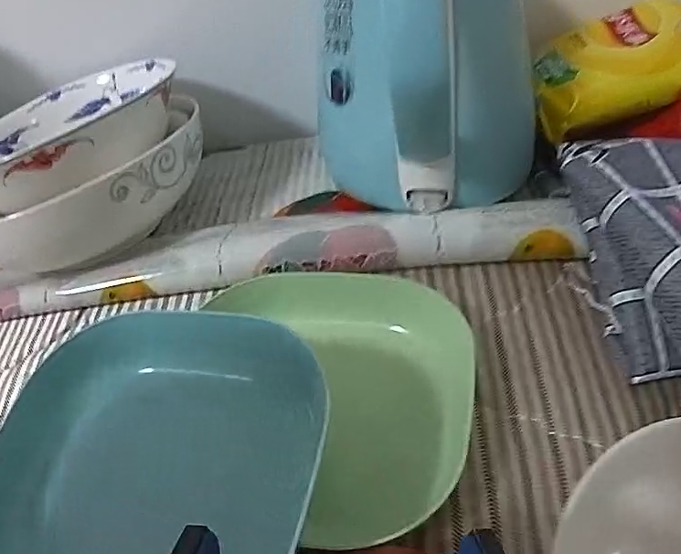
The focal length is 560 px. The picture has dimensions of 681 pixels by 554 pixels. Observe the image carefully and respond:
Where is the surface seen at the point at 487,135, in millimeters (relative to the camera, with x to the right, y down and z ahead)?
(85, -86, 318)

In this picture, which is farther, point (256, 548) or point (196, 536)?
point (256, 548)

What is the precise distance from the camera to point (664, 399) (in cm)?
23.6

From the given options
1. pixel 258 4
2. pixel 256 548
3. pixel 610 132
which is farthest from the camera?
pixel 258 4

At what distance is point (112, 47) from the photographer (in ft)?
1.375

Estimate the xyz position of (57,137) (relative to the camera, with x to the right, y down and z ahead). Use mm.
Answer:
(-160, -88, 289)

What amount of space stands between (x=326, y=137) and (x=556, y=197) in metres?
0.151

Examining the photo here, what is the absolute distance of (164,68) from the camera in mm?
387

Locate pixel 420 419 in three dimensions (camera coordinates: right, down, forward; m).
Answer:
(0.036, 0.064, 0.246)

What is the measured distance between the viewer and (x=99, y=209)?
308 millimetres

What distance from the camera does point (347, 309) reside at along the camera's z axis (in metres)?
0.290

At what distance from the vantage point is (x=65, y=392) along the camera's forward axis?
0.223m

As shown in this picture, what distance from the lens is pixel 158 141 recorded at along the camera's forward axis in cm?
36.2

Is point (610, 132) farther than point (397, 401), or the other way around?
point (610, 132)

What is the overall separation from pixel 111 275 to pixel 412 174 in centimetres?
19.0

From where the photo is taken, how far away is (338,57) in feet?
1.035

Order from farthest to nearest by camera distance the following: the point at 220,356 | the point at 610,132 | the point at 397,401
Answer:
the point at 610,132 → the point at 397,401 → the point at 220,356

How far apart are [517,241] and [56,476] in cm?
26.0

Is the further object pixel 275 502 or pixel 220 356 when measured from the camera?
pixel 220 356

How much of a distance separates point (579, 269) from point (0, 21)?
1.611 feet

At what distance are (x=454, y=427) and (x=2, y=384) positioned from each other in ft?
0.887

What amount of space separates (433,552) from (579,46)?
1.170 ft

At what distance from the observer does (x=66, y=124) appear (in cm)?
42.6
